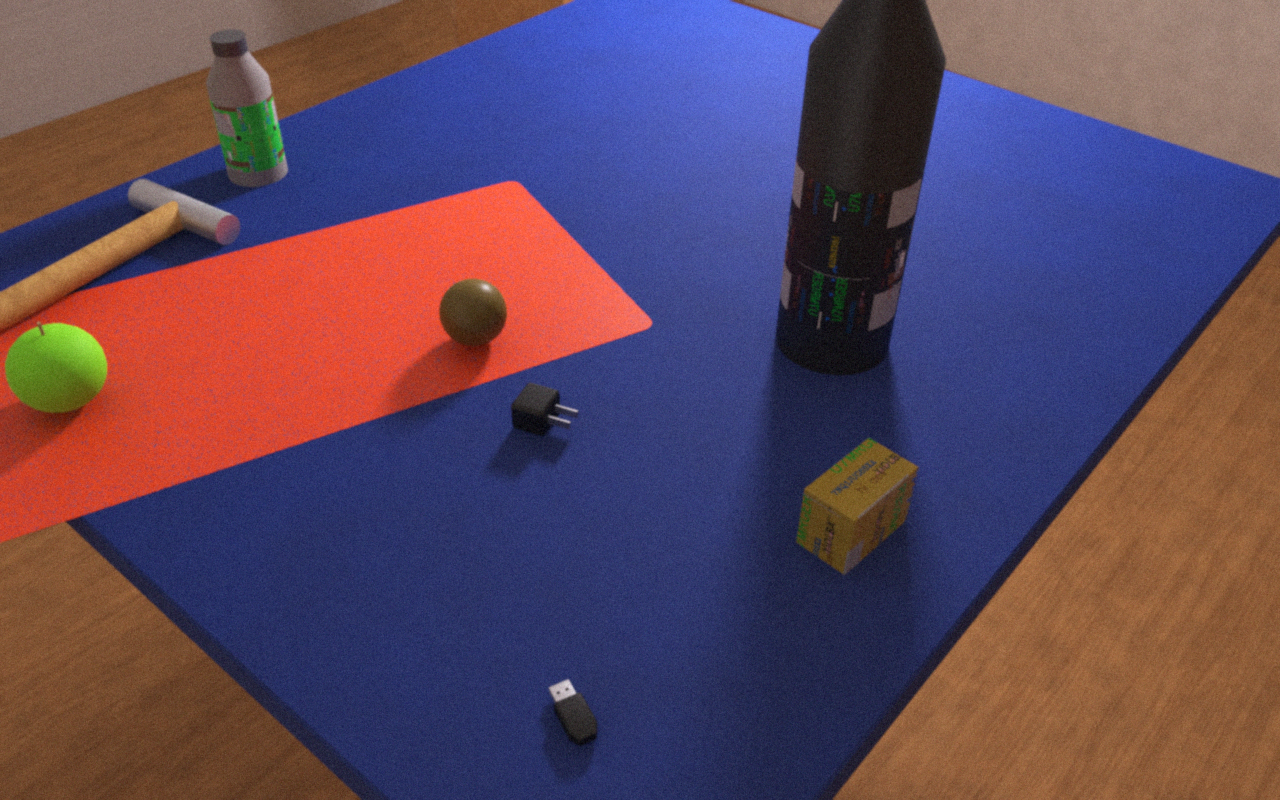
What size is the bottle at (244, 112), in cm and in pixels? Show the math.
True span ~ 13.8 cm
Opposite edges: (225, 30), (261, 185)
Span in the image = sqrt((261 - 225)**2 + (185 - 30)**2) = 159 px
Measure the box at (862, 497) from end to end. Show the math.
True span ~ 8.3 cm
Opposite edges: (805, 548), (905, 460)
Span in the image = sqrt((905 - 805)**2 + (548 - 460)**2) = 133 px
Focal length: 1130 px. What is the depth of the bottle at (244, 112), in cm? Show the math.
Depth = focal length * true span / span in the image = 1130 * 13.8 / 159 = 98.1 cm
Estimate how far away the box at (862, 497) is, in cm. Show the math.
Depth = focal length * true span / span in the image = 1130 * 8.3 / 133 = 70.5 cm
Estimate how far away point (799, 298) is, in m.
0.82
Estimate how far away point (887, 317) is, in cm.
83.0
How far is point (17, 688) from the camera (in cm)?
174.1
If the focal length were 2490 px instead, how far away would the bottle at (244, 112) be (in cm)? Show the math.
Depth = focal length * true span / span in the image = 2490 * 13.8 / 159 = 216.1 cm
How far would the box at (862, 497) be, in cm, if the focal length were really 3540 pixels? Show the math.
Depth = focal length * true span / span in the image = 3540 * 8.3 / 133 = 220.9 cm
